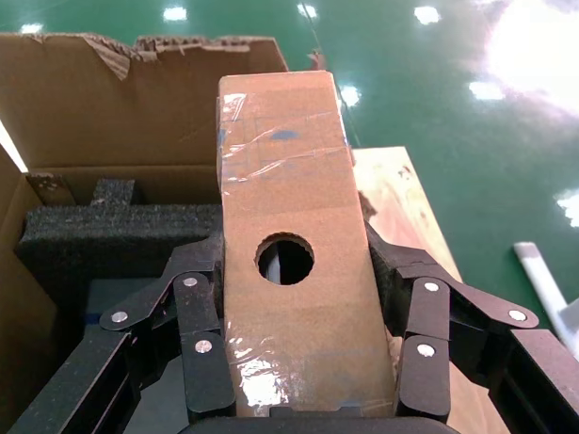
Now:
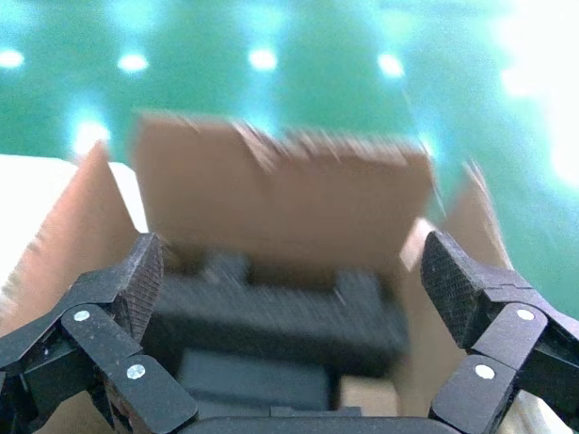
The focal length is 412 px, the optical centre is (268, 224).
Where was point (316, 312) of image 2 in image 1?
[203, 214]
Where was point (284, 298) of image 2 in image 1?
[171, 207]
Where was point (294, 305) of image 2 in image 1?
[181, 212]
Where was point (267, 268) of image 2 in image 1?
[158, 187]
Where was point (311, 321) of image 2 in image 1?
[198, 223]
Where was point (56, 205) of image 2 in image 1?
out of view
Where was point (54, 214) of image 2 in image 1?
out of view
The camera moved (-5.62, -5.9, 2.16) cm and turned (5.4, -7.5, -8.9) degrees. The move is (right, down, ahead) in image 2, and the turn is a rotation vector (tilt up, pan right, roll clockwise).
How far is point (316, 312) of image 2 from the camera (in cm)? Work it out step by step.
Match in image 1: (203, 214)
Lens distortion: small
Corrected for the turn = (203, 214) rotated by (-5.4, 7.5, 8.9) degrees = (257, 247)
Disparity in y = 247 - 312 = -65 px
Pixels from centre = 247 - 224 = 23 px
Depth = (focal length * move down - pixels from centre * move ahead) / disparity = (412 * (-5.9) - 23 * 2.16) / (-65) = (-2430.8 - 49.68) / (-65) = -2480.48 / (-65) = 38.2 cm
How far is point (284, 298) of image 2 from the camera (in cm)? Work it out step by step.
Match in image 1: (171, 207)
Lens distortion: small
Corrected for the turn = (171, 207) rotated by (-5.4, 7.5, 8.9) degrees = (227, 235)
Disparity in y = 235 - 298 = -63 px
Pixels from centre = 235 - 224 = 11 px
Depth = (focal length * move down - pixels from centre * move ahead) / disparity = (412 * (-5.9) - 11 * 2.16) / (-63) = (-2430.8 - 23.76) / (-63) = -2454.56 / (-63) = 39.0 cm
